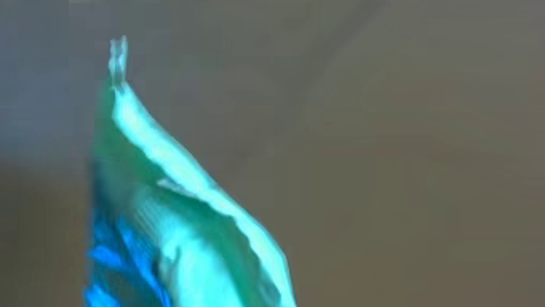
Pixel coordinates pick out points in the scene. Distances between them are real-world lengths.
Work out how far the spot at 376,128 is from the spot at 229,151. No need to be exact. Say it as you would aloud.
seven centimetres
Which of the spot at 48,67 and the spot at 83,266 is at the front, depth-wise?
the spot at 48,67
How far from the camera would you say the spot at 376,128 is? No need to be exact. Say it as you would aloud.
twenty-seven centimetres
